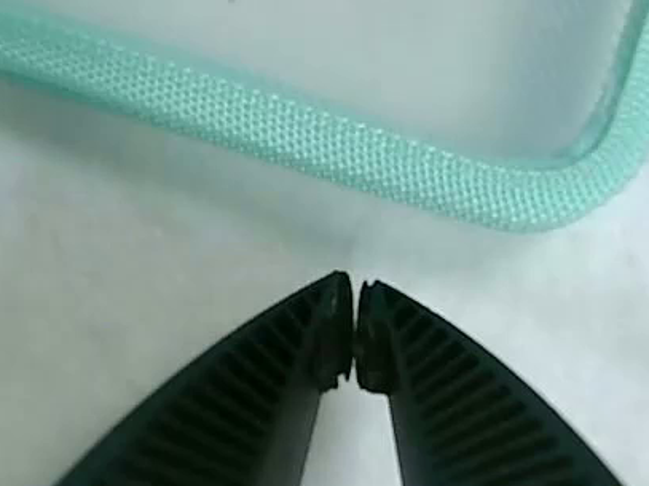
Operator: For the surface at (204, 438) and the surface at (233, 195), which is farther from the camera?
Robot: the surface at (233, 195)
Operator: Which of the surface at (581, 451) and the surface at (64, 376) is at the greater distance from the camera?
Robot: the surface at (64, 376)
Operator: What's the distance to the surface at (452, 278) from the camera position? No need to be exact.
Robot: 6 inches
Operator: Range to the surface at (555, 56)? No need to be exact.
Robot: 6 inches
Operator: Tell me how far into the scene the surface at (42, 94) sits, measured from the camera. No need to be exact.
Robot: 6 inches
